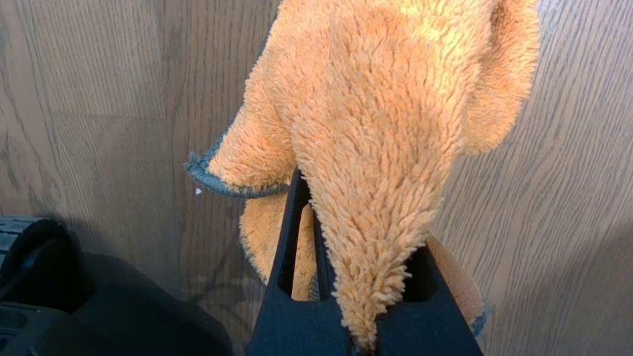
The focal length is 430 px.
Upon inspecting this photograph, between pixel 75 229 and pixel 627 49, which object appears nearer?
pixel 627 49

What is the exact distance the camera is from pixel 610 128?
17.16 inches

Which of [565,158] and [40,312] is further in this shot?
[565,158]

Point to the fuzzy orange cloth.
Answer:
[386,106]

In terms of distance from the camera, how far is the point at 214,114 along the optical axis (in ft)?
1.492

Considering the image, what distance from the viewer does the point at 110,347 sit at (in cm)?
38.0

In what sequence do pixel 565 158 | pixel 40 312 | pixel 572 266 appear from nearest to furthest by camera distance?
pixel 40 312 < pixel 565 158 < pixel 572 266

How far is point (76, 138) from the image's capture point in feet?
1.538

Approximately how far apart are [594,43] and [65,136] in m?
0.548

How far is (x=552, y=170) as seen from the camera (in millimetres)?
458

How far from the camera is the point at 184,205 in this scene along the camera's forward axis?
1.641 feet

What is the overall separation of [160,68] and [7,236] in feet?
0.756

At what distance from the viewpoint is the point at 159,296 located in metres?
0.556

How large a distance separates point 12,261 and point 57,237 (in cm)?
7.5

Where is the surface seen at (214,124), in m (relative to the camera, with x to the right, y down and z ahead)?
(-0.111, -0.058, 0.460)

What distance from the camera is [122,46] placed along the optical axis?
427 mm

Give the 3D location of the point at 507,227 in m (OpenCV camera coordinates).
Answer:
(0.215, 0.056, 0.490)

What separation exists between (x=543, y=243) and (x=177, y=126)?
1.418 feet
